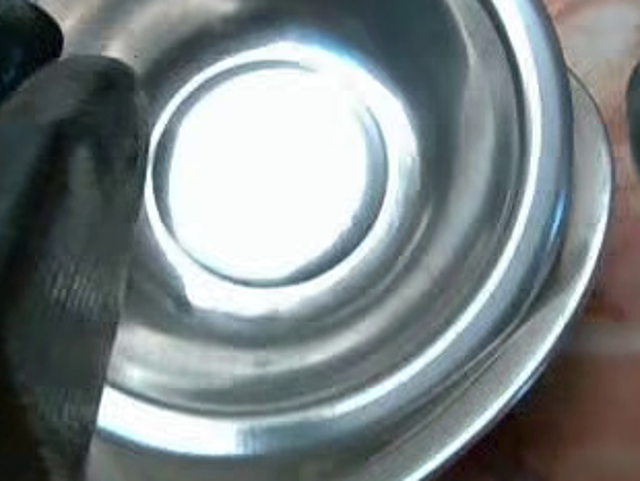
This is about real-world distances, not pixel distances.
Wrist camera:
the spot at [354, 126] to the spot at [382, 347] straight line: 51 millimetres
depth margin the spot at [312, 318] over the spot at [449, 432]: 31 millimetres
point-to-point distance the spot at [449, 432]–the spot at [312, 318]: 41 millimetres
